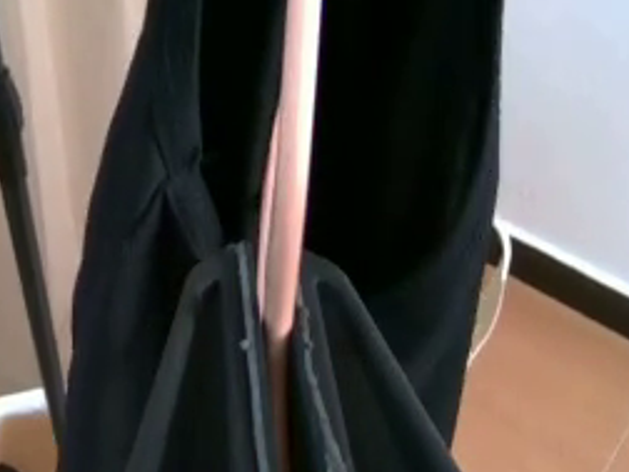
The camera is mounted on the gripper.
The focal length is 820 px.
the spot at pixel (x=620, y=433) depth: 142 cm.
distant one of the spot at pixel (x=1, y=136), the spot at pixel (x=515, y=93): The spot at pixel (x=515, y=93).
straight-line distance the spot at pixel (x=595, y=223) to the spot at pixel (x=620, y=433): 36 cm.
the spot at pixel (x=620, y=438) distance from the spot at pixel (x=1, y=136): 119 cm.
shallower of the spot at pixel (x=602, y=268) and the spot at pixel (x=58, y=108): The spot at pixel (x=58, y=108).
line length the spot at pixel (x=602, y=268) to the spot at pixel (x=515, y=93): 35 cm.
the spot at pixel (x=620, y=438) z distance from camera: 142 cm.
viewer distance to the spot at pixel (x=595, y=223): 149 cm.
